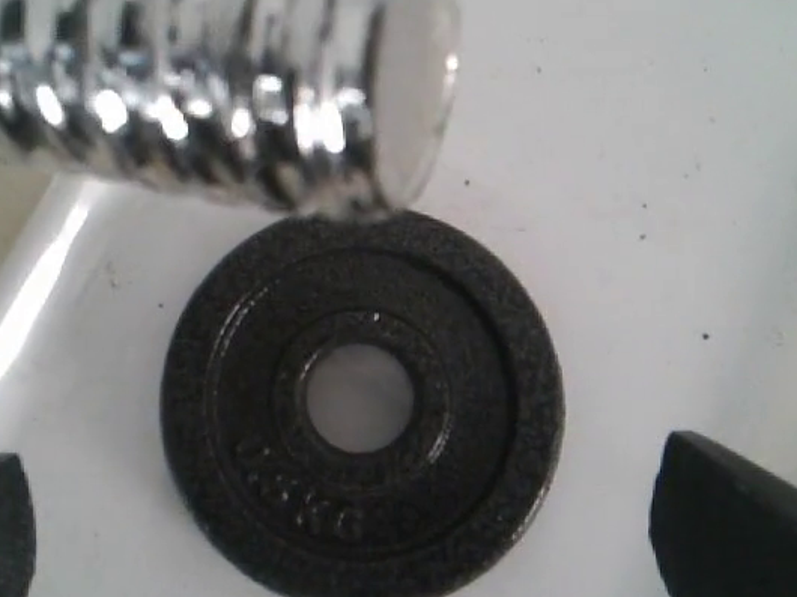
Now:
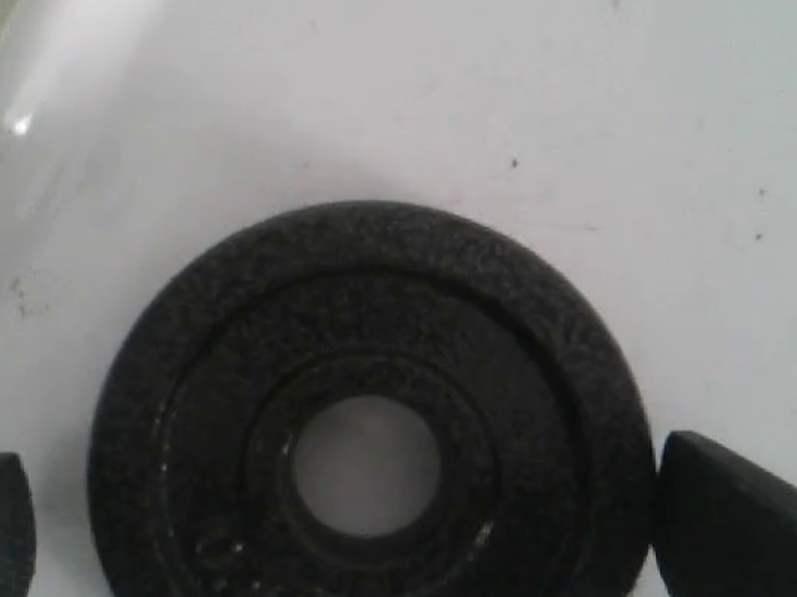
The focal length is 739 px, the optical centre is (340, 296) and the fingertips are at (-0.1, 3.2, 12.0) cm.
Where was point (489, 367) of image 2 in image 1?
[446, 321]
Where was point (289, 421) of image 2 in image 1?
[304, 356]
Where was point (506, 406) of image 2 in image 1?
[457, 350]
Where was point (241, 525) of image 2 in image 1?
[269, 433]
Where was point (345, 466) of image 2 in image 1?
[343, 400]
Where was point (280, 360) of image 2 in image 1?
[298, 315]
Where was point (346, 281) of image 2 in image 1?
[346, 258]
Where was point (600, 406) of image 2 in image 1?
[522, 347]
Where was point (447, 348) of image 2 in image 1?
[417, 307]
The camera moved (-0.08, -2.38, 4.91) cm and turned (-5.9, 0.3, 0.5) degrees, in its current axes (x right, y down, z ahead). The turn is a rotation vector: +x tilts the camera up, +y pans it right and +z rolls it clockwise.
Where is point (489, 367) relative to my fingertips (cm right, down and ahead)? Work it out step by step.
Match in image 1: (446, 321)
Lens distortion: small
Without the rotation = (446, 321) rotated by (5.9, -0.3, -0.5) degrees = (442, 244)
Parallax in y = 244 - 367 = -123 px
Pixels from centre = 244 - 296 = -52 px
Depth = (focal length * move down - pixels from centre * move ahead) / parallax = (739 * (-2.38) - (-52) * 4.91) / (-123) = (-1758.82 - (-255.32)) / (-123) = -1503.5 / (-123) = 12.2 cm
Right of the camera = (x - centre x) * depth / focal length = (489 - 340) * 12.2 / 739 = 2.5 cm
Down from the camera = (y - centre y) * depth / focal length = (367 - 296) * 12.2 / 739 = 1.2 cm
From the fingertips = (right, down, depth) - fingertips = (2.5, 1.2, 12.2) - (-0.1, 3.2, 12.0) = (2.6, -2.0, 0.2) cm
Would the fingertips close on that exact spot? no
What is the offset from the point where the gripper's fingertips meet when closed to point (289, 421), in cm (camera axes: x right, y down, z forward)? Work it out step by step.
Match in image 1: (304, 356)
Lens distortion: small
Without the rotation = (304, 356) rotated by (5.9, -0.3, -0.5) degrees = (300, 280)
Parallax in y = 280 - 421 = -141 px
Pixels from centre = 280 - 296 = -16 px
Depth = (focal length * move down - pixels from centre * move ahead) / parallax = (739 * (-2.38) - (-16) * 4.91) / (-141) = (-1758.82 - (-78.56)) / (-141) = -1680.26 / (-141) = 11.9 cm
Right of the camera = (x - centre x) * depth / focal length = (289 - 340) * 11.9 / 739 = -0.8 cm
Down from the camera = (y - centre y) * depth / focal length = (421 - 296) * 11.9 / 739 = 2.0 cm
From the fingertips = (right, down, depth) - fingertips = (-0.8, 2.0, 11.9) - (-0.1, 3.2, 12.0) = (-0.7, -1.2, -0.1) cm
Would the fingertips close on that exact spot? maybe
